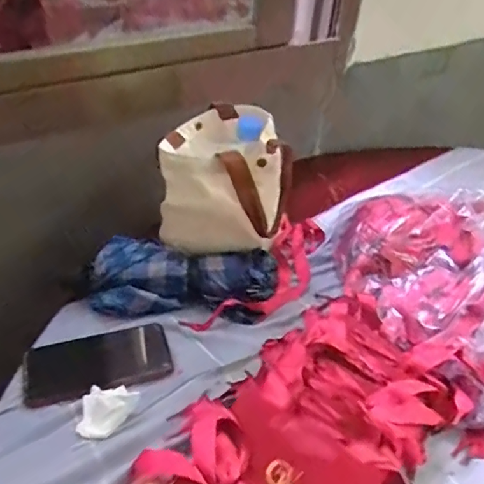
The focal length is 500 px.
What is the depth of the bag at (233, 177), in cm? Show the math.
Opposite edges: (221, 103), (221, 252)
Physical size across the view ≈ 20.4 cm
Apparent size = 252 − 103 = 149 px
Depth = focal length × physical size ÷ apparent size = 500 × 20.4 ÷ 149 = 68.5 cm
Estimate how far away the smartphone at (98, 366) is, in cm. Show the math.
Opposite edges: (23, 381), (170, 350)
Physical size across the view ≈ 17.6 cm
Apparent size = √((170 − 23)² + (381 − 350)²) = 150 px
Depth = focal length × physical size ÷ apparent size = 500 × 17.6 ÷ 150 = 58.7 cm
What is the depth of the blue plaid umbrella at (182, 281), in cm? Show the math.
Opposite edges: (89, 271), (275, 290)
Physical size across the view ≈ 24.6 cm
Apparent size = √((275 − 89)² + (290 − 271)²) = 187 px
Depth = focal length × physical size ÷ apparent size = 500 × 24.6 ÷ 187 = 65.8 cm
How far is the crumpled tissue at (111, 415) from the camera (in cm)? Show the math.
Opposite edges: (82, 399), (139, 399)
Physical size across the view ≈ 6.1 cm
Apparent size = 139 − 82 = 57 px
Depth = focal length × physical size ÷ apparent size = 500 × 6.1 ÷ 57 = 53.5 cm
